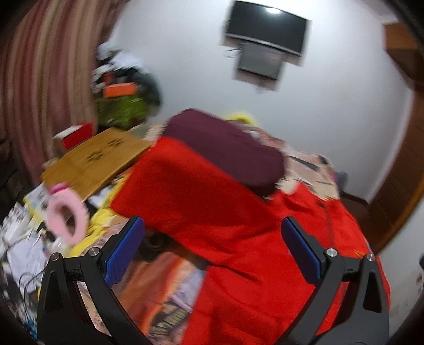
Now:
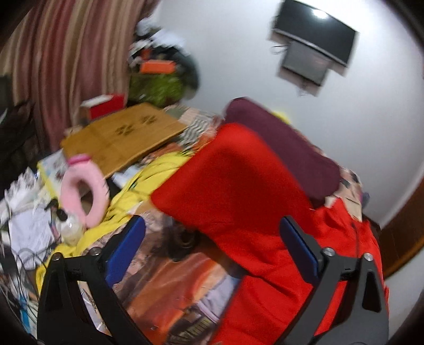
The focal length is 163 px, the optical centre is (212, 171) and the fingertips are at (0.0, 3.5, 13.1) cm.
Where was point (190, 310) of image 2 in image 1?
[166, 303]
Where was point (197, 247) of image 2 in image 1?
[165, 248]
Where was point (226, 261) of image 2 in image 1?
[192, 256]
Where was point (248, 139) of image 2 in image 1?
[172, 147]
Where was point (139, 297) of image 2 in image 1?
[122, 297]
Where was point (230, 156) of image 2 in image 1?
[160, 163]
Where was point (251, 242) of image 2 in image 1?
[207, 234]
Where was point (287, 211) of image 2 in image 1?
[228, 201]
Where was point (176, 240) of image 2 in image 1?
[146, 244]
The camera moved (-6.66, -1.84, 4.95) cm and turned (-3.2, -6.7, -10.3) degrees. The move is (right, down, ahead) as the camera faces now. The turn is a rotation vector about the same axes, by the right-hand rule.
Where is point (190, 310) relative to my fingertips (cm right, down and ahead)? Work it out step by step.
In image 1: (166, 303)
Lens distortion: too large to triangulate
Estimated depth ~ 21.4 cm
Right of the camera ~ -4.0 cm
Down from the camera ~ 25.3 cm
From the fingertips = (right, down, depth) - fingertips = (-4.0, 25.3, 21.4) - (0.0, 3.5, 13.1) = (-4.0, 21.8, 8.3) cm
Would closing now pinch that exact spot? no
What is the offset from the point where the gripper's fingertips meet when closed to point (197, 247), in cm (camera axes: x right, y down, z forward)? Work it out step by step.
In image 1: (165, 248)
Lens distortion: too large to triangulate
Estimated depth ~ 32.1 cm
Right of the camera ~ -3.4 cm
Down from the camera ~ 16.3 cm
From the fingertips = (right, down, depth) - fingertips = (-3.4, 16.3, 32.1) - (0.0, 3.5, 13.1) = (-3.4, 12.8, 19.0) cm
Would closing now pinch that exact spot? no
